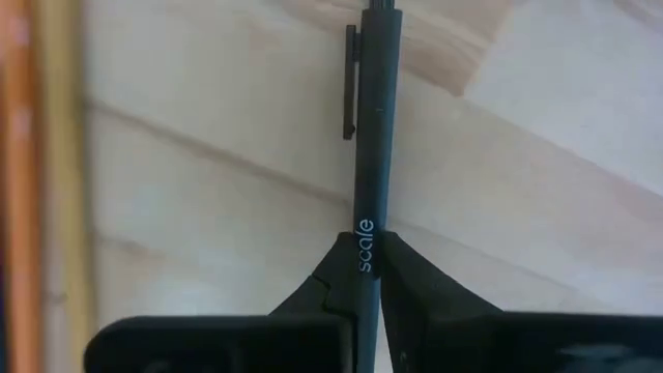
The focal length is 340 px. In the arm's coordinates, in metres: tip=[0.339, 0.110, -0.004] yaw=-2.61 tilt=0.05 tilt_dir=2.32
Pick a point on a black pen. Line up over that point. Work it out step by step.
Black pen: at (370, 124)
Going straight down, the gripper lands at: (362, 230)
Gap right in the image ≈ -0.001 m
Gap up in the image ≈ 0.040 m
Image right, in the arm's axes = (cos(yaw), sin(yaw)) = (cos(-2.61), sin(-2.61)) = (-0.862, -0.507)
Image up, in the arm's axes = (-sin(yaw), cos(yaw)) = (0.507, -0.862)
Move = gap right · image right + gap up · image up = -0.001 · (-0.862, -0.507) + 0.040 · (0.507, -0.862) = (0.021, -0.034) m
Target = tip + move = (0.339, 0.110) + (0.021, -0.034) = (0.360, 0.076) m
Distance to move = √(0.021² + (-0.034)²) = 0.040 m
Lined up before moving (within 0.02 m)? 0.040 ≥ 0.02, so no
